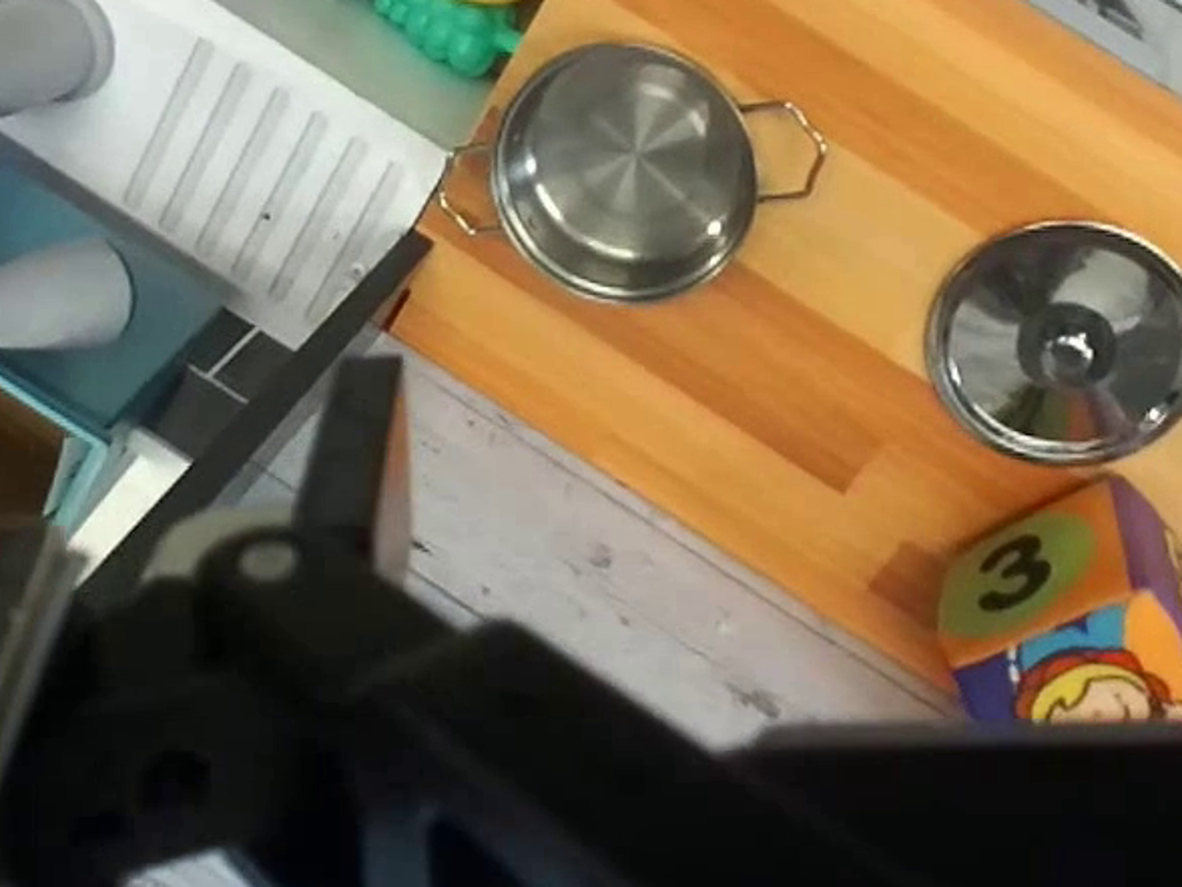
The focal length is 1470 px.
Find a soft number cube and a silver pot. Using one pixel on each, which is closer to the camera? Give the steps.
Soft number cube: at (1084, 617), depth ≈ 49.6 cm
Silver pot: at (627, 169), depth ≈ 56.3 cm
Depths: 49.6 < 56.3
Closer to the camera: soft number cube
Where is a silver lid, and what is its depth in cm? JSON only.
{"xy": [1068, 346], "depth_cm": 54.3}
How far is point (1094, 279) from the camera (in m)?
0.532
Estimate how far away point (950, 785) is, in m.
0.091
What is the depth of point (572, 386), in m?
0.605
